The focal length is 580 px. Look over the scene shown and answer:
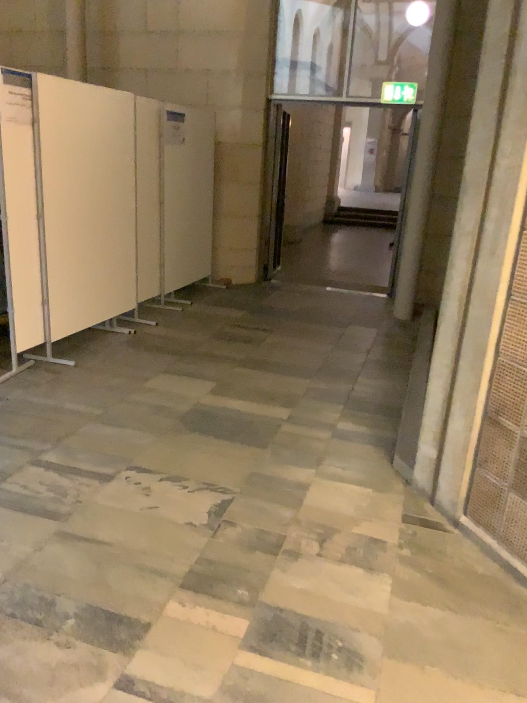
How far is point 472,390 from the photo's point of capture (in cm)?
245

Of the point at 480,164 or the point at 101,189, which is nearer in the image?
the point at 480,164

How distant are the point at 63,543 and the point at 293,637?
3.25ft

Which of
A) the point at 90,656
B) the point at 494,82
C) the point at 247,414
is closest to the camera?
the point at 90,656

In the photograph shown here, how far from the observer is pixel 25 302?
3932 millimetres

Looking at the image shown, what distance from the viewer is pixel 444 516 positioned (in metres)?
2.64

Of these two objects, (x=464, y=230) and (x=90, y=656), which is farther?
(x=464, y=230)

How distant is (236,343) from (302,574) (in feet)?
9.21

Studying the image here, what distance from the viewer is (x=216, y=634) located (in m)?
1.93

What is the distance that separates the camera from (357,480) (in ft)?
9.64

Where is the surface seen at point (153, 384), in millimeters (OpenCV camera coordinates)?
(-745, 278, 3951)

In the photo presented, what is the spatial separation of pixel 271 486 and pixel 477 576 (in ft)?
3.29

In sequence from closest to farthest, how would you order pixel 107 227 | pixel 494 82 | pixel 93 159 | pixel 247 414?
pixel 494 82
pixel 247 414
pixel 93 159
pixel 107 227

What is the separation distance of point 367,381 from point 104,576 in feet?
8.42

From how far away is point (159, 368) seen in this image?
425cm

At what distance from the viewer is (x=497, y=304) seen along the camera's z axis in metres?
2.30

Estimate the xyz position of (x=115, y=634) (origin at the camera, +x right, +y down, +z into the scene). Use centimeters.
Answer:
(-48, 96, 190)

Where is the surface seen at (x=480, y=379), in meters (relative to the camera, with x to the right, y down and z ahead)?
(0.91, 0.15, 2.41)

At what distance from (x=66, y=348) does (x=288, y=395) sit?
184cm

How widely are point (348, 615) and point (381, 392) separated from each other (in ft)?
7.12

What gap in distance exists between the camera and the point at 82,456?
9.80 ft

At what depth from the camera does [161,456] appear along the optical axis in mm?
3039

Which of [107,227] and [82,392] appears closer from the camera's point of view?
[82,392]
